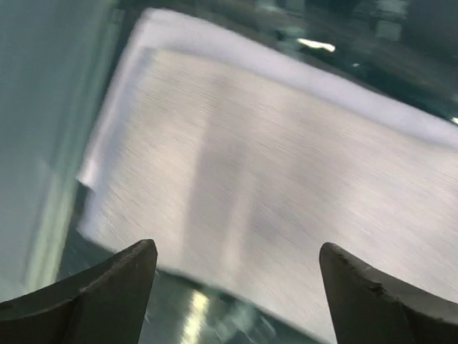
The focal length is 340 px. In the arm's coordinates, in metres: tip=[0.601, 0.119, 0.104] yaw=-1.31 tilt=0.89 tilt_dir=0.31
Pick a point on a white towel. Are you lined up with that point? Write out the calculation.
White towel: at (239, 169)
Spot straight below the gripper: (242, 245)
Offset right in the picture ≈ -0.002 m
Offset up in the picture ≈ 0.043 m
Picture right, in the arm's axes = (cos(yaw), sin(yaw)) = (cos(-1.31), sin(-1.31)) = (0.258, -0.966)
Picture up, in the arm's axes = (-sin(yaw), cos(yaw)) = (0.966, 0.258)
Move = offset right · picture right + offset up · picture up = -0.002 · (0.258, -0.966) + 0.043 · (0.966, 0.258) = (0.041, 0.013) m
Target = tip + move = (0.601, 0.119) + (0.041, 0.013) = (0.642, 0.132) m
Length of the move = √(0.041² + 0.013²) = 0.043 m
Lined up (within 0.02 m)? 0.043 ≥ 0.02, so no
